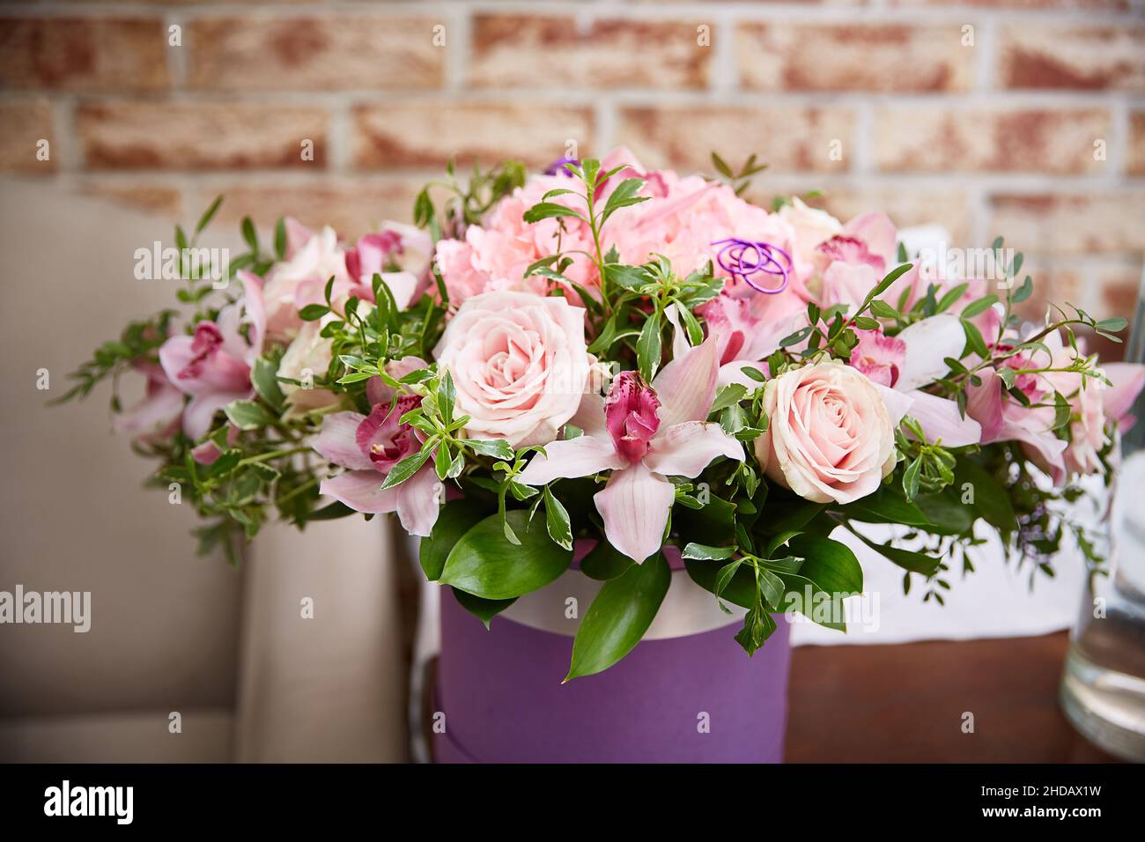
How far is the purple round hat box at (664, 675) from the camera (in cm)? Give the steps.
Endpoints: (435, 659), (790, 659)
True size ≈ 17.1 cm
Size in the image = 790 - 435 = 355 px
Focal length ≈ 940 px
Distance = focal length * true size / size in the image = 940 * 17.1 / 355 = 45.3 cm
